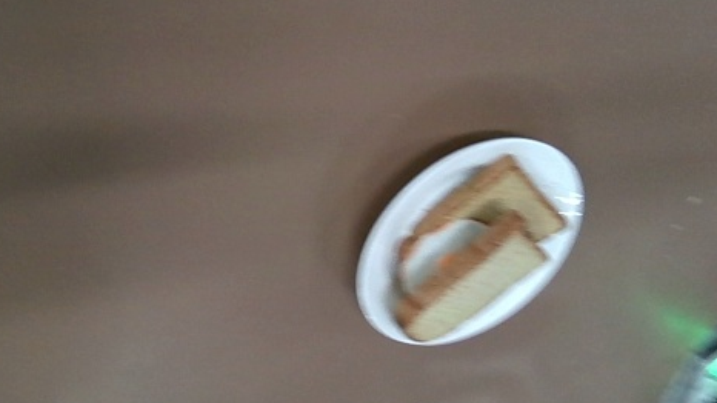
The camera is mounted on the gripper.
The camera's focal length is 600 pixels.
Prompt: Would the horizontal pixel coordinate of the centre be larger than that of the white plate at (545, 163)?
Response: no

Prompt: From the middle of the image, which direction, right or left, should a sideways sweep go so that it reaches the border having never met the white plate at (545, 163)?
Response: left

